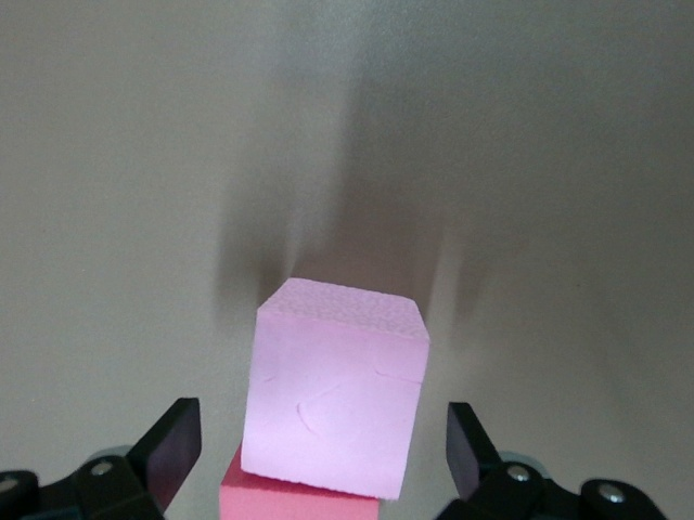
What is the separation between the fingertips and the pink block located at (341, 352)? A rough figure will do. Approximately 0.04 m.
